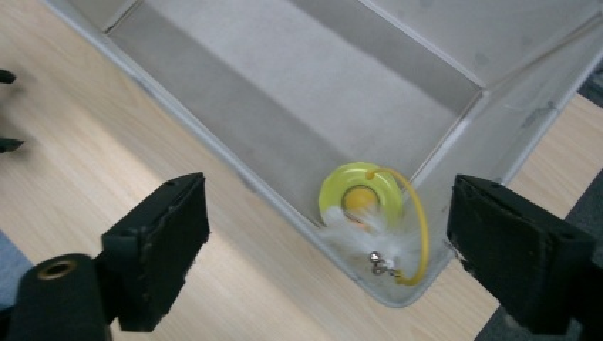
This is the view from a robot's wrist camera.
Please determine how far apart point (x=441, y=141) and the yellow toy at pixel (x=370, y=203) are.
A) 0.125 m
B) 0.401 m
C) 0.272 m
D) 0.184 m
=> A) 0.125 m
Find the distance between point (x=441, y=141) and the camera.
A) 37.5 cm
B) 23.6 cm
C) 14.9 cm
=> A) 37.5 cm
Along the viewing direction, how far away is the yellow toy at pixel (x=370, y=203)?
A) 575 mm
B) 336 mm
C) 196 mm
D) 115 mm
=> B) 336 mm
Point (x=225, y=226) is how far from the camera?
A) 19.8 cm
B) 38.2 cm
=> B) 38.2 cm
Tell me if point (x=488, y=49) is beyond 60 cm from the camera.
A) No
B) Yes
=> A) No
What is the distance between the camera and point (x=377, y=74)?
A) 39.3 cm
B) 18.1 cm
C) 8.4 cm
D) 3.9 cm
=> A) 39.3 cm
